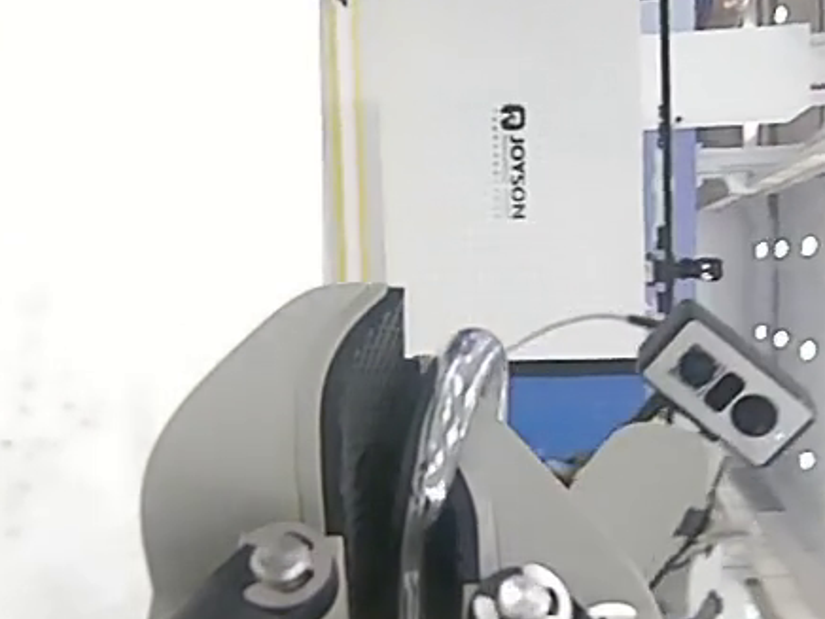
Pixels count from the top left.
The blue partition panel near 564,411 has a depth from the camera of 312.4 cm.
